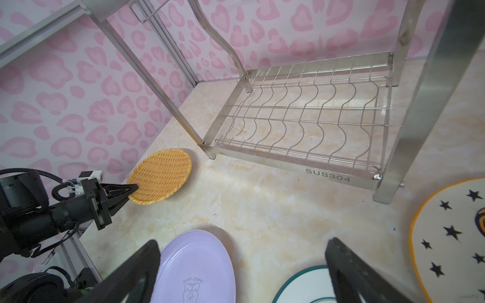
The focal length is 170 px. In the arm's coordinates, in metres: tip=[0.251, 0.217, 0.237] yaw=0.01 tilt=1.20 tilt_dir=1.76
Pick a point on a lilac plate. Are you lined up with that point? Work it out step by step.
Lilac plate: pixel (196, 272)
Where the gripper would land if it went straight down: (300, 281)
Error right in the picture ≈ -0.192 m
Error up in the picture ≈ 0.022 m
Picture right, in the arm's axes = (cos(yaw), sin(yaw)) = (cos(0.01), sin(0.01)) = (1.000, 0.010)
Picture up, in the arm's axes = (-sin(yaw), cos(yaw)) = (-0.010, 1.000)
Move = error right · picture right + error up · picture up = -0.192 · (1.000, 0.010) + 0.022 · (-0.010, 1.000) = (-0.192, 0.020) m
Goal = tip + move = (0.251, 0.217) + (-0.192, 0.020) = (0.059, 0.237) m
Distance to move = √((-0.192)² + 0.020²) = 0.193 m
Lined up (within 0.02 m)? 0.193 ≥ 0.02, so no
